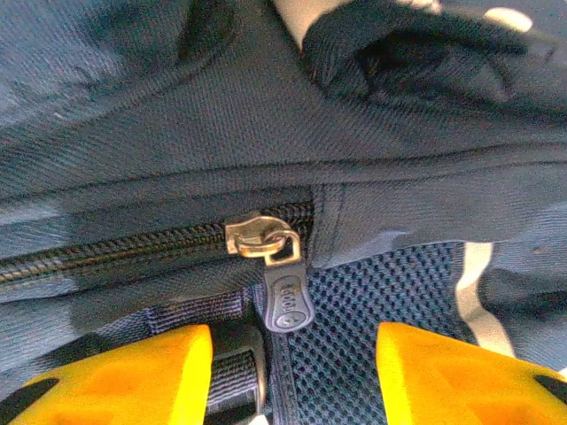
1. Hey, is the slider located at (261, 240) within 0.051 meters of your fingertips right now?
Yes
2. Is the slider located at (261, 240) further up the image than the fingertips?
Yes
